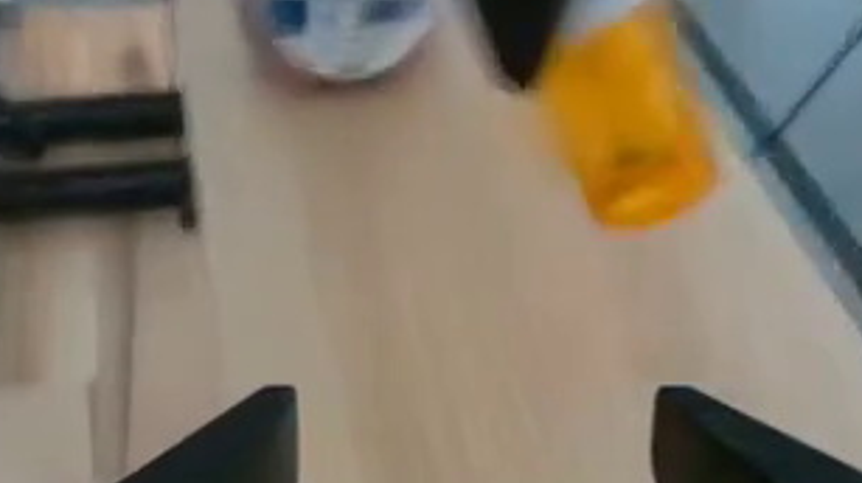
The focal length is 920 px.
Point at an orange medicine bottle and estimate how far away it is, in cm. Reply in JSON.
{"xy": [621, 105], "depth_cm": 24.4}
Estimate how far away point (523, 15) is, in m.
0.210
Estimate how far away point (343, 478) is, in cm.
23.3
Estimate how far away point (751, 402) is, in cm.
26.2
